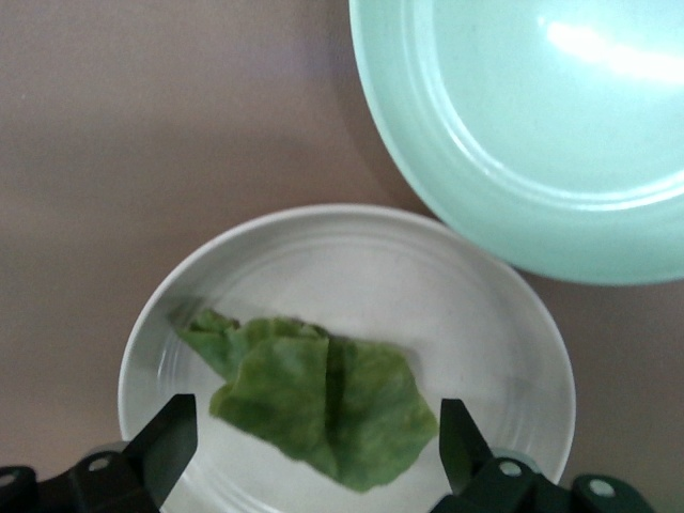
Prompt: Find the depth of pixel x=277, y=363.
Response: 163 millimeters.

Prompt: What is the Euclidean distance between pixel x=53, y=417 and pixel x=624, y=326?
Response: 288 millimeters.

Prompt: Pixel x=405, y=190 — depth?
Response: 169 millimeters.

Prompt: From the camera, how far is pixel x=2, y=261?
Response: 191 millimeters.

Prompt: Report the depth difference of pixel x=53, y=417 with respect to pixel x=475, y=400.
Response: 29 millimeters.

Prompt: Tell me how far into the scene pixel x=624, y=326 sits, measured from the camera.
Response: 182 millimeters.

